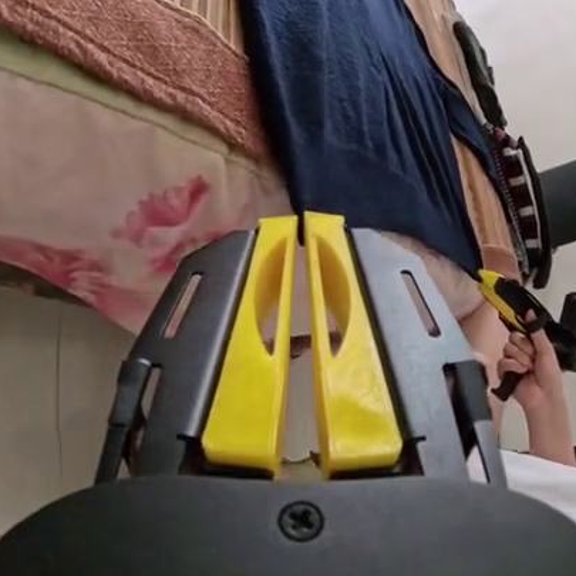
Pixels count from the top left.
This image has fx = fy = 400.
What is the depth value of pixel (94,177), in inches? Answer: 8 inches, roughly.
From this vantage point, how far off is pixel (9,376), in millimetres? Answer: 656 millimetres, roughly.
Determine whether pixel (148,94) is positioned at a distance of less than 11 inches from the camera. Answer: Yes
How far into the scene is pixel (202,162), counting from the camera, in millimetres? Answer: Estimated at 232 millimetres.
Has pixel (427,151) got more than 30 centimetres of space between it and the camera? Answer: Yes
